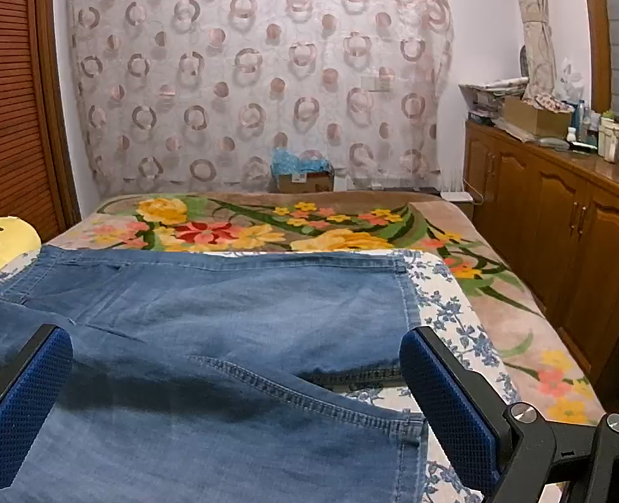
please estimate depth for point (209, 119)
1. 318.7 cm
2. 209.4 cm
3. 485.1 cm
2. 209.4 cm
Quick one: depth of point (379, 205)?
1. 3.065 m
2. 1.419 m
2. 1.419 m
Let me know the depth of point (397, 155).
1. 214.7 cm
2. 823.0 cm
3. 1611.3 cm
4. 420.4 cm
1. 214.7 cm
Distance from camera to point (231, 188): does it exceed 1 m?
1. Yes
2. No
1. Yes
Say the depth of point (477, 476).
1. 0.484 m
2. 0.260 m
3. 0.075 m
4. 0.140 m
3. 0.075 m
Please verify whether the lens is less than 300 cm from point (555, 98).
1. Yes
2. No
1. Yes
